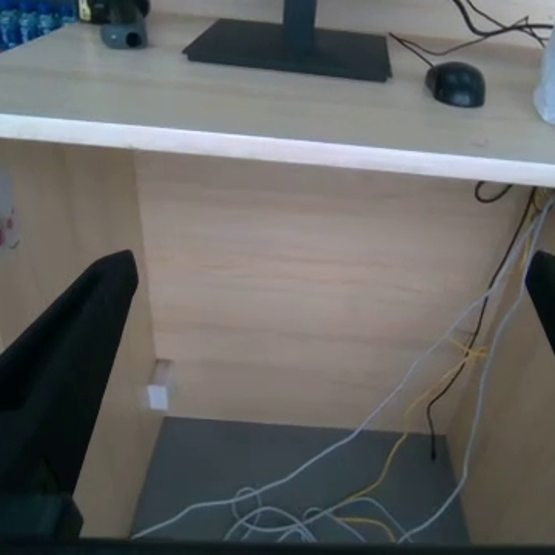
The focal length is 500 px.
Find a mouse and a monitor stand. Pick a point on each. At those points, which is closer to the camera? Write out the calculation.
Mouse: at (455, 79), depth ≈ 46.3 cm
Monitor stand: at (293, 47), depth ≈ 55.9 cm
Depths: 46.3 < 55.9
Closer: mouse
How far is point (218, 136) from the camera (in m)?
0.36
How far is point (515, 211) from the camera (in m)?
0.87
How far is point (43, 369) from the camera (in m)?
0.09
